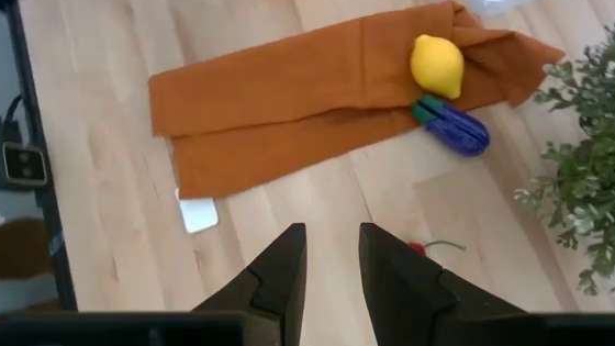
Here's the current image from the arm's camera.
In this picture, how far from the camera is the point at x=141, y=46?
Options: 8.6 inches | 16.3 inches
16.3 inches
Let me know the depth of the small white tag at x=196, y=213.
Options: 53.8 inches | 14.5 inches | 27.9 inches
14.5 inches
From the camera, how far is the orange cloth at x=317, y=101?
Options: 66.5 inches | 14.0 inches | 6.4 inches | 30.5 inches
14.0 inches
